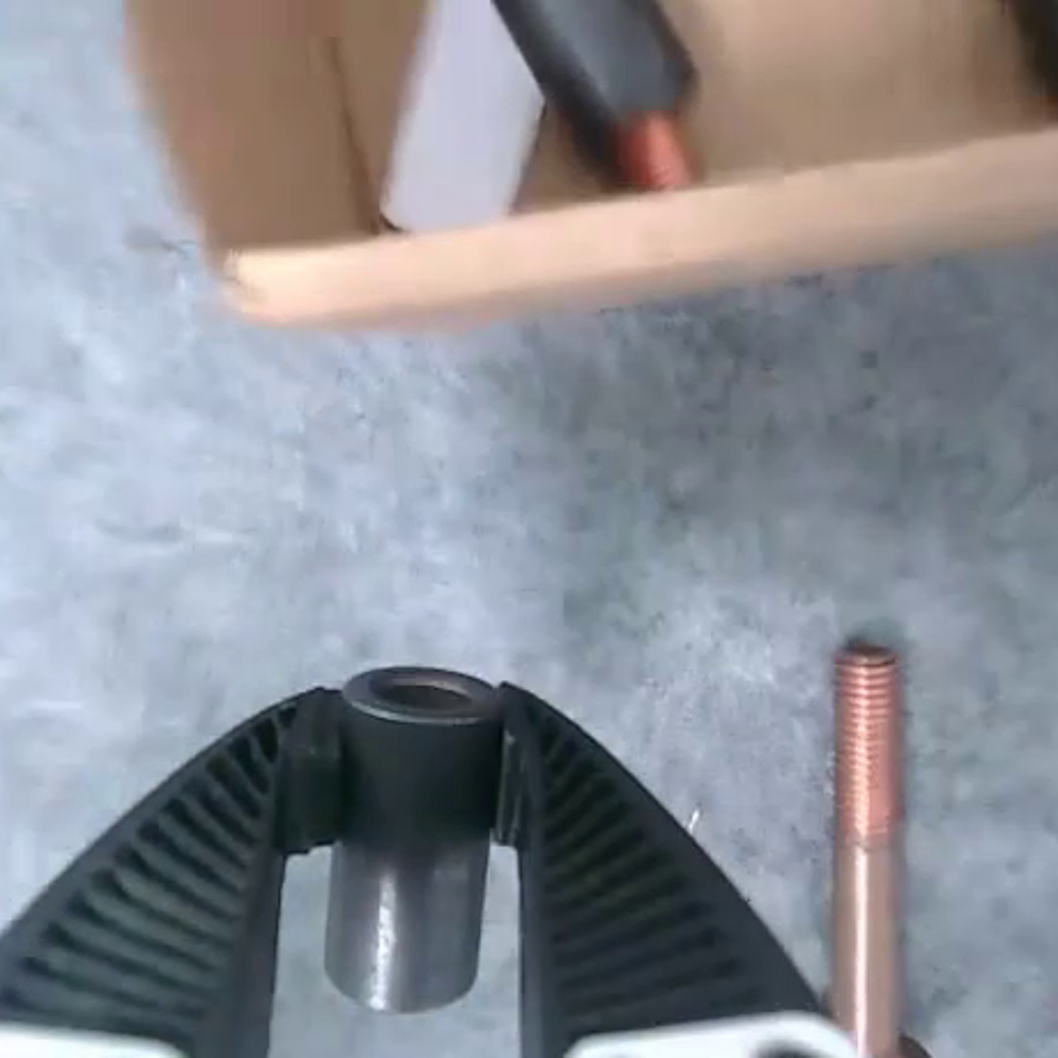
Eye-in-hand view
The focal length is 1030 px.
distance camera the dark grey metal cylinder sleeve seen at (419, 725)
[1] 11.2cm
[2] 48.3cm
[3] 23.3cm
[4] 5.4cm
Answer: 1
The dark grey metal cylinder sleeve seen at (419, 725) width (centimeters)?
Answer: 1.8cm
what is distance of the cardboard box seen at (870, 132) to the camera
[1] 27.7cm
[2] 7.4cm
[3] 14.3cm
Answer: 3
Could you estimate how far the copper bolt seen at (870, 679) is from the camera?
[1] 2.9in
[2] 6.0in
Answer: 2
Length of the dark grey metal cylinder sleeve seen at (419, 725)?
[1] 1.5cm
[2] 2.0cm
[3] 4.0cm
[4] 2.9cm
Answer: 3
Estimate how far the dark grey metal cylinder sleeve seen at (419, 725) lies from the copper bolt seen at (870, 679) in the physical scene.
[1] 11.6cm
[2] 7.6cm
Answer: 2
